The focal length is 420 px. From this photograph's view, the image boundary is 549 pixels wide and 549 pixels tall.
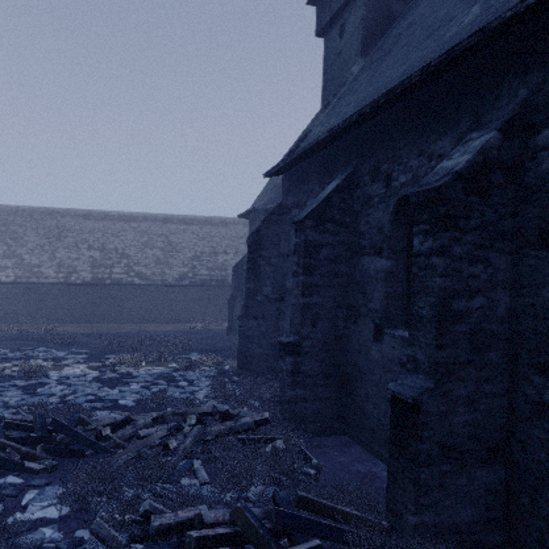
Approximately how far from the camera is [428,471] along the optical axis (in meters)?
5.72

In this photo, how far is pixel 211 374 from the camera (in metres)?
15.1

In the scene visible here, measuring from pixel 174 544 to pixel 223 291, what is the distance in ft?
91.5

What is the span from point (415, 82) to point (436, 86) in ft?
1.45

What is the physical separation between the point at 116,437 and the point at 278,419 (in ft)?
12.5

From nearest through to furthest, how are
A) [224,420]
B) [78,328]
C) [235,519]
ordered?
[235,519] → [224,420] → [78,328]

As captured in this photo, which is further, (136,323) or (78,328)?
(136,323)

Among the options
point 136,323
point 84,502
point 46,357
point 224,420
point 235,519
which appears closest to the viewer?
point 235,519

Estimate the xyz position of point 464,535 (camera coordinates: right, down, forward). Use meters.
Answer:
(2.49, 3.49, 5.91)

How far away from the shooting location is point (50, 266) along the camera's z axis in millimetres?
29506

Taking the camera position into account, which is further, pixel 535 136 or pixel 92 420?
pixel 92 420

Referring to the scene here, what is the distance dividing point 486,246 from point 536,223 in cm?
62

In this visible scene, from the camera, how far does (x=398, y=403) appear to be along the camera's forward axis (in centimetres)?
608

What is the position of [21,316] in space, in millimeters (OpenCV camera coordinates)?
(-17888, 2976, 27982)

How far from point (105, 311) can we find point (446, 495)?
28.2 m

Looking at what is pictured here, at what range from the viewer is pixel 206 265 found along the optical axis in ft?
111

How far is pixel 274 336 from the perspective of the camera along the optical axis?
14.4 metres

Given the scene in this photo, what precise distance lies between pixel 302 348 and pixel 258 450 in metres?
2.50

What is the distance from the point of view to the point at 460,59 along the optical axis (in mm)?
6857

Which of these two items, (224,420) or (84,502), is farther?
(224,420)

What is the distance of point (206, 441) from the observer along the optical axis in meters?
8.60

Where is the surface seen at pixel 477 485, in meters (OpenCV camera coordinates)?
(2.69, 2.84, 5.98)

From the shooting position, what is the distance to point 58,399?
11.3 metres
